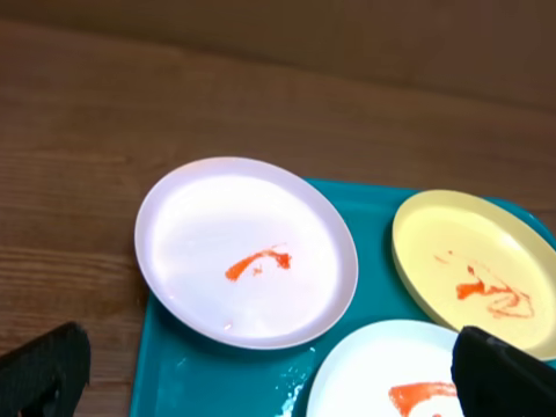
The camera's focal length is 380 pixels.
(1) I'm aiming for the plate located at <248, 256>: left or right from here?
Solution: Left, as far as I can tell.
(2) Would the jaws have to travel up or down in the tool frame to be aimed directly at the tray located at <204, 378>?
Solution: In the end effector's frame, pointing straight at the tray located at <204, 378> requires the gripper to move down.
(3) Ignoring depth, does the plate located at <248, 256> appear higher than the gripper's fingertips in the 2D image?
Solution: Yes.
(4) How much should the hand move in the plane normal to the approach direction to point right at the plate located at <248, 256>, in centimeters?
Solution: It's 2.0 cm to the left and 10.2 cm down.
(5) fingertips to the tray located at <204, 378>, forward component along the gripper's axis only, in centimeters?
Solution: Still 10.8 cm.
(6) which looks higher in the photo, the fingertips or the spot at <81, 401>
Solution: The fingertips are higher in the photo.
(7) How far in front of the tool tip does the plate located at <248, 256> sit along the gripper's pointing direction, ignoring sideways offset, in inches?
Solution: Around 7.7 in to go.
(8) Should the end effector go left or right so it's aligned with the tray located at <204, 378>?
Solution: Going by the photo, left.
